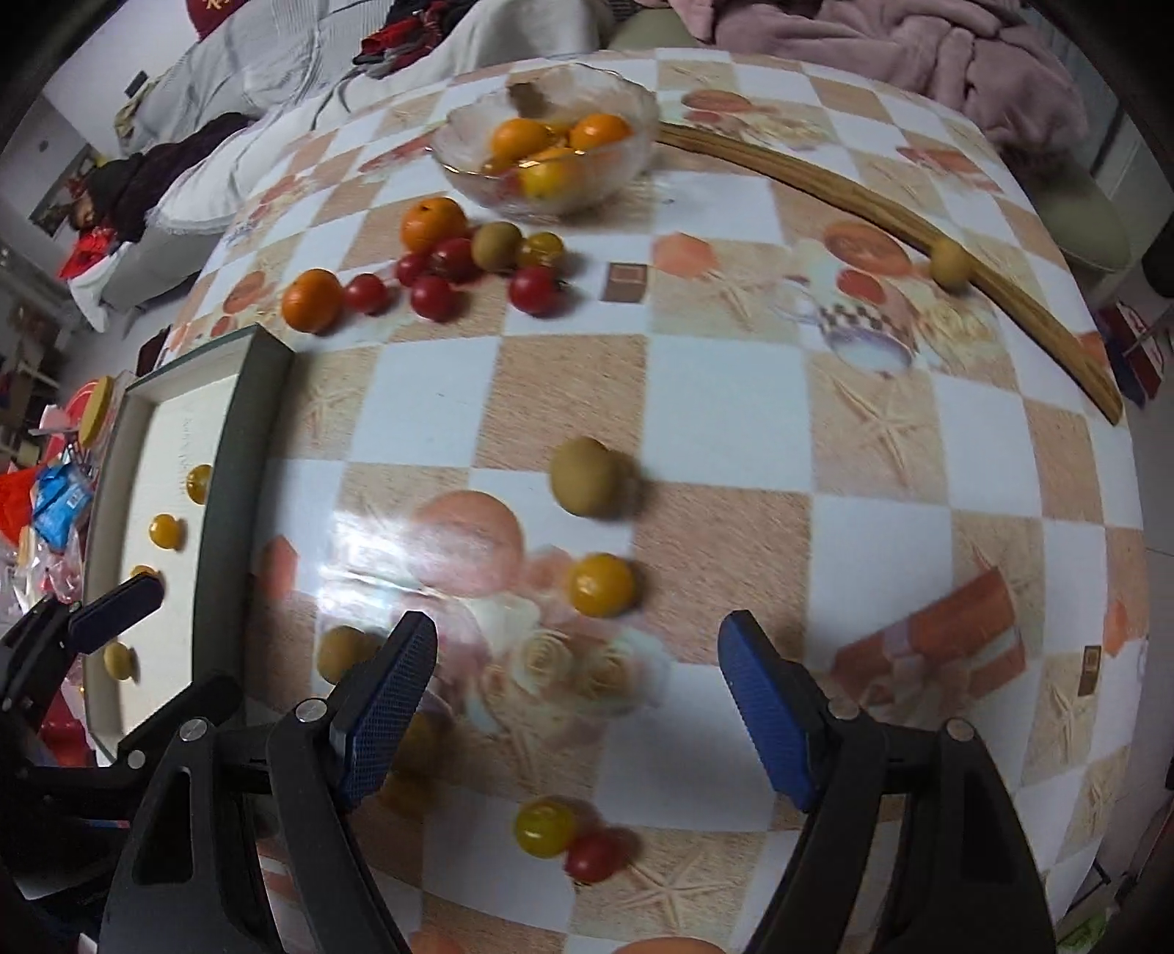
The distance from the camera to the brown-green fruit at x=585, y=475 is 0.14 meters.
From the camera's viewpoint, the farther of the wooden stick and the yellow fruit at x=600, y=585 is the wooden stick.
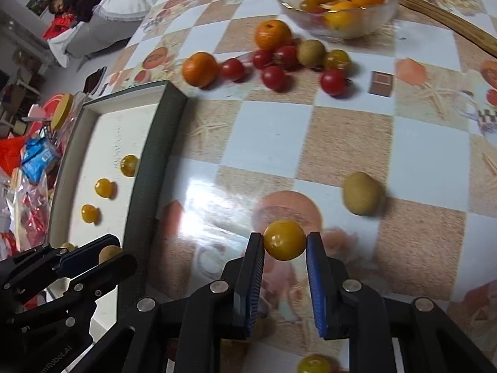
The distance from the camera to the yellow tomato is 0.11 meters.
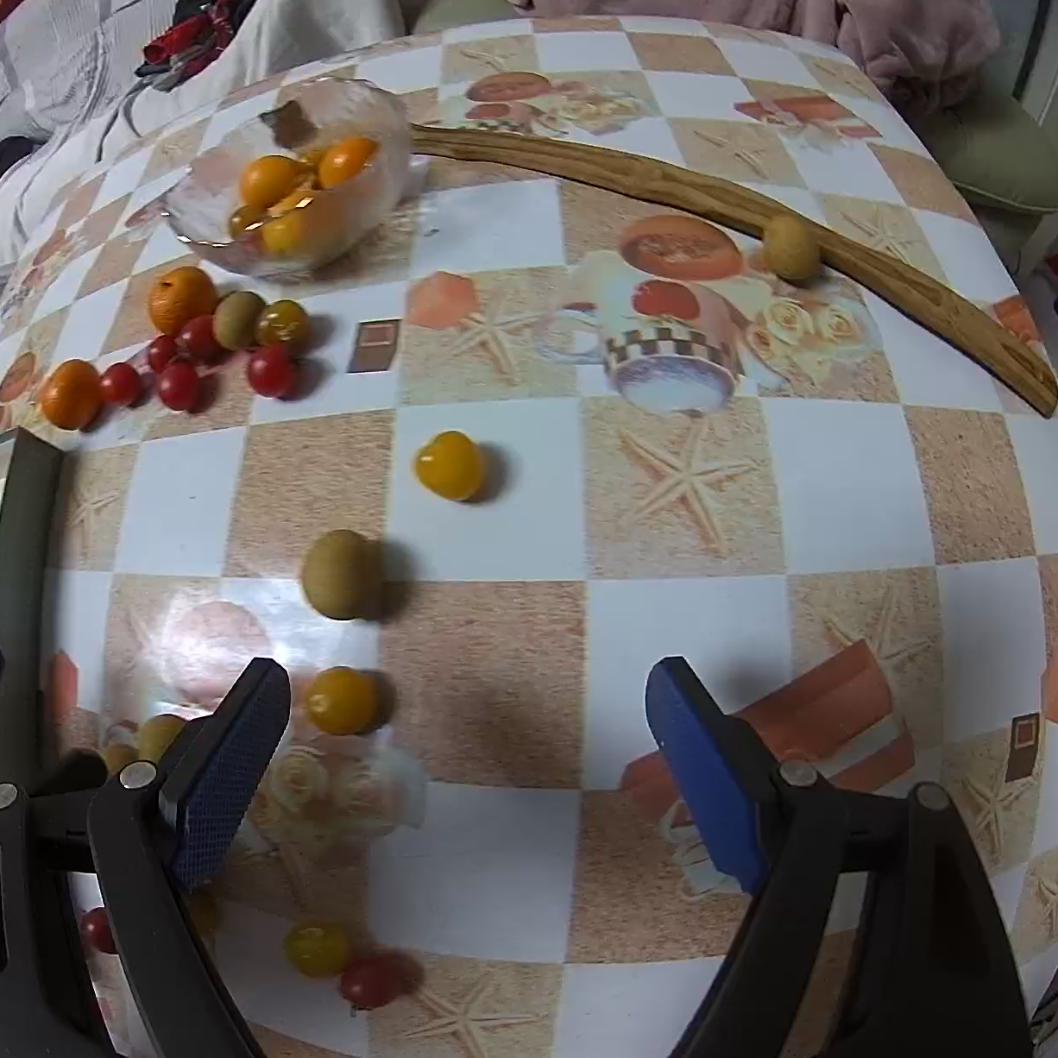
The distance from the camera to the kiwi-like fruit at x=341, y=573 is 0.16 meters.
